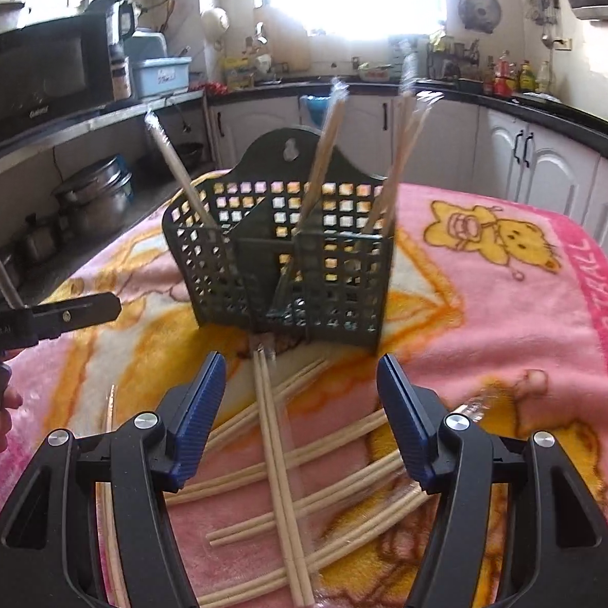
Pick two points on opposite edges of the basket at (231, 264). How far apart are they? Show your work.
Physical size ~ 17.6 cm
Edge pixels: (263, 332), (294, 128)
Size in pixels = sqrt((294 - 263)**2 + (332 - 128)**2) = 206 px
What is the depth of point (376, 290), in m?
0.216
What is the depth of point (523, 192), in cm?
87.3
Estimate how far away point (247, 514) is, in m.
0.152
